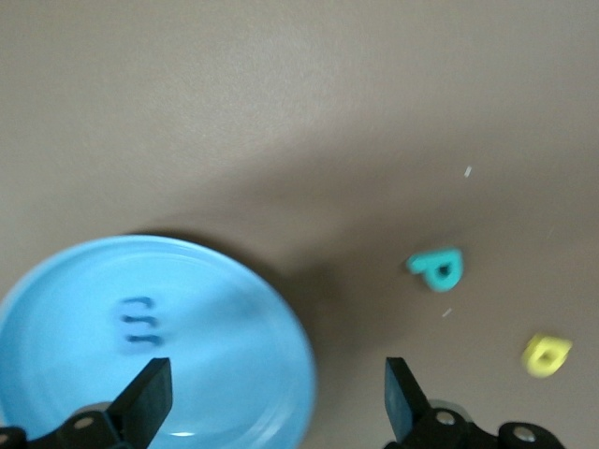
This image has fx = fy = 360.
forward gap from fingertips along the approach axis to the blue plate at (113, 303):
6.7 centimeters.
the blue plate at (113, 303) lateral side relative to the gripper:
Left.
